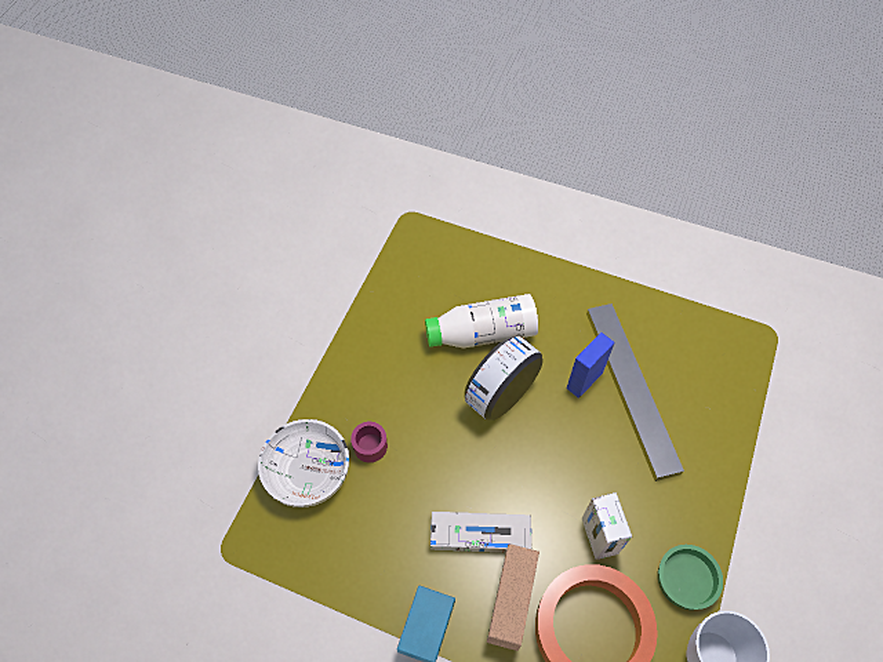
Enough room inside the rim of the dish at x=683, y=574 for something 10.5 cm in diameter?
no
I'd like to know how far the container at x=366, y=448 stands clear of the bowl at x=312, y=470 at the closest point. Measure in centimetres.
0.5
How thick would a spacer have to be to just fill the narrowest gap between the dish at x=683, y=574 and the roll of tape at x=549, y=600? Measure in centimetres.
2.1
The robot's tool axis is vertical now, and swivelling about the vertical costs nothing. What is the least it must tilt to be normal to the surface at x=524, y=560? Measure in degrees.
0
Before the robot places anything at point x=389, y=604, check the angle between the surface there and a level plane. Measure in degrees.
0
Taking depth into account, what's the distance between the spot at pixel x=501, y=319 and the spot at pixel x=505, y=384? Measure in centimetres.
9.9
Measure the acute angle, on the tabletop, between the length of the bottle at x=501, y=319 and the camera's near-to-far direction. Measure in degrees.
79
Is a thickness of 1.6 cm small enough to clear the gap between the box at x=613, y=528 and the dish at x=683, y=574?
yes
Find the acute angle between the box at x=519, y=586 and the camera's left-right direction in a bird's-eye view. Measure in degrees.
75
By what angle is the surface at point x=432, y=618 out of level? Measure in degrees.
0
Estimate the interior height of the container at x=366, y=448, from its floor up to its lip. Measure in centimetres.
2.2
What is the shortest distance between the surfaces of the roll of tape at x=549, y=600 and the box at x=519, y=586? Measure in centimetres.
0.9
